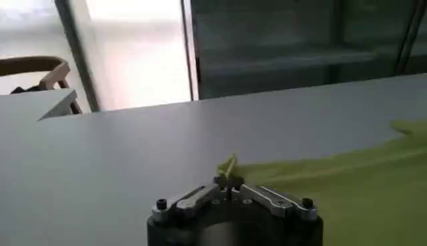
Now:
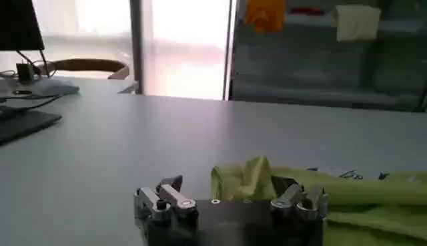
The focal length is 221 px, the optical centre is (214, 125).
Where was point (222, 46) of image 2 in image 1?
[177, 18]
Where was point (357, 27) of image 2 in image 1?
out of view
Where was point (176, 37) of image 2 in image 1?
[119, 15]
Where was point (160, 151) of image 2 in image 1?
out of view
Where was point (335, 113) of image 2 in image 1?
[341, 93]
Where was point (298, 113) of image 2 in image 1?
[300, 103]
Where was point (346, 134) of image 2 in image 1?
[379, 131]
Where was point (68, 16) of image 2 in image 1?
out of view
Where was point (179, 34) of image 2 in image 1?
[122, 11]
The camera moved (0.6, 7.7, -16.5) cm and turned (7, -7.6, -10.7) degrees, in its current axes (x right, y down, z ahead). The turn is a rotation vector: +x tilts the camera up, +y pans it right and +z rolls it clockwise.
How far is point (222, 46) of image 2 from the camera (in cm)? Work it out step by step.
Same point in image 1: (177, 18)
Lens distortion: small
With the camera's turn undone = (177, 18) rotated by (-7, 7.6, 10.7) degrees = (224, 48)
Parallax in x = 224 - 222 = 2 px, too small to triangulate
Estimated depth ≈ 164.0 cm
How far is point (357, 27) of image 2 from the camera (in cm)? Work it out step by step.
Same point in image 1: out of view, so can't triangulate
Estimated depth ≈ 105.5 cm
